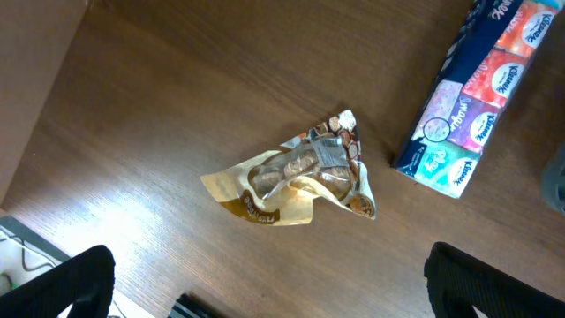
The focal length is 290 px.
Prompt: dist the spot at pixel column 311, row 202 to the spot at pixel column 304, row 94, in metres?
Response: 0.15m

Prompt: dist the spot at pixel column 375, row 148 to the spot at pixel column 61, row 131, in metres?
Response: 0.49m

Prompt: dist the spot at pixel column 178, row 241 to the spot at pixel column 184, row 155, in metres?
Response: 0.13m

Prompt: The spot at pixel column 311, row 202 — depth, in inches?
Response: 15in

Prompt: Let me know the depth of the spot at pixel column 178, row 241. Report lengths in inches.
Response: 17in

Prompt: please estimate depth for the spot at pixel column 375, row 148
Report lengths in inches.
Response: 15in

